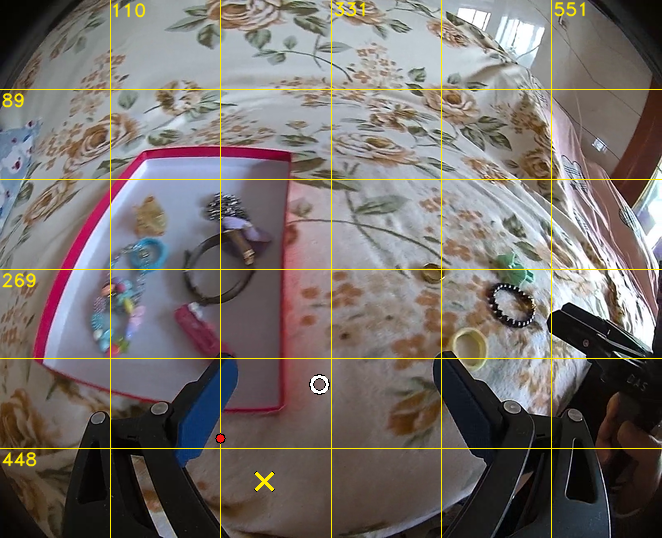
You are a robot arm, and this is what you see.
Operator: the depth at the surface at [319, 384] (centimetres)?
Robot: 16.0 centimeters
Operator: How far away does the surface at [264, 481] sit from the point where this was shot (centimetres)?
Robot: 11.8 centimeters
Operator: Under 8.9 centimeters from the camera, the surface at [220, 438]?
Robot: no
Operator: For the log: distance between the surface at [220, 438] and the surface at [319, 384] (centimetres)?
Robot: 7.8 centimeters
